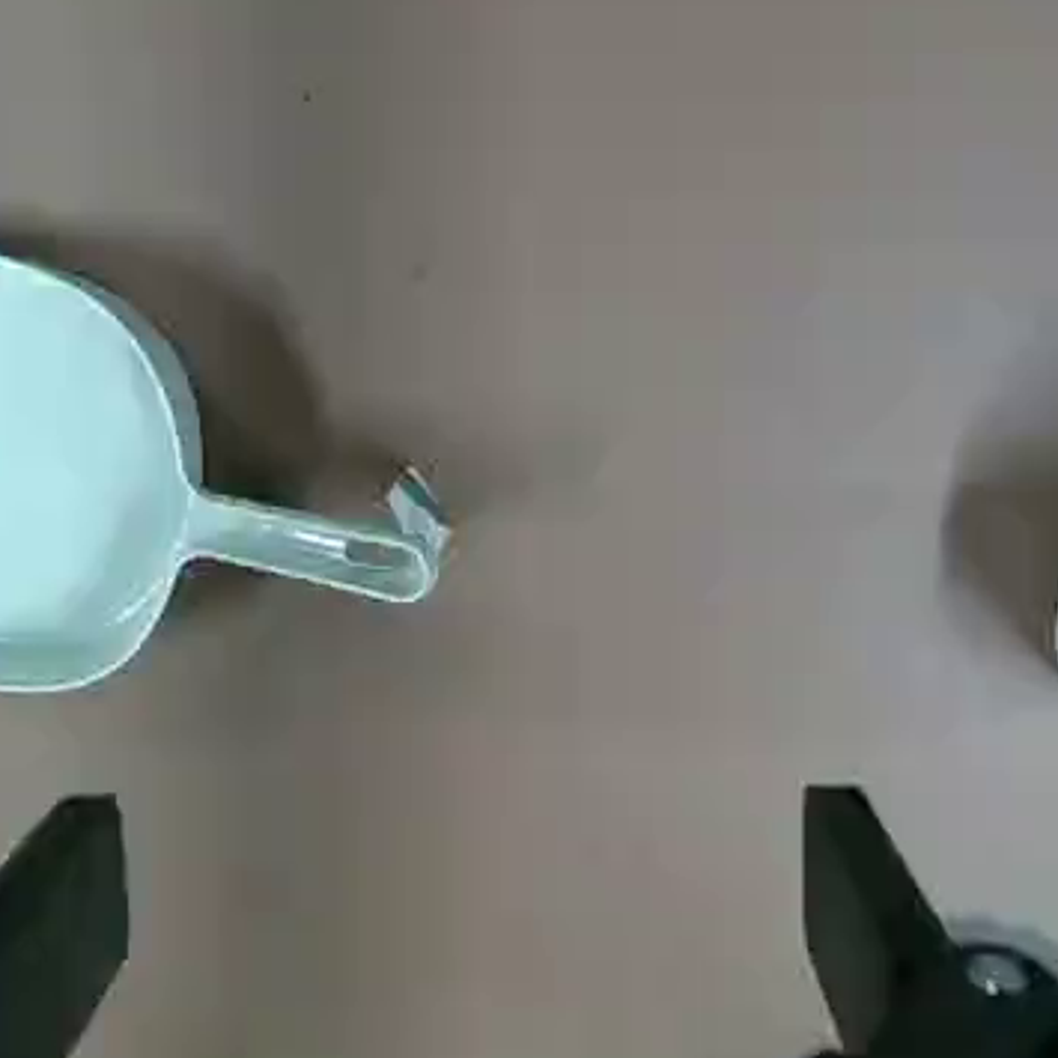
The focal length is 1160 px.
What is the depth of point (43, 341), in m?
0.593
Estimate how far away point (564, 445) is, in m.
0.600
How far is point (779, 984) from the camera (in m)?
0.656
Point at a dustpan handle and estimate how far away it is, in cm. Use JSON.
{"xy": [359, 558], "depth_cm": 57.0}
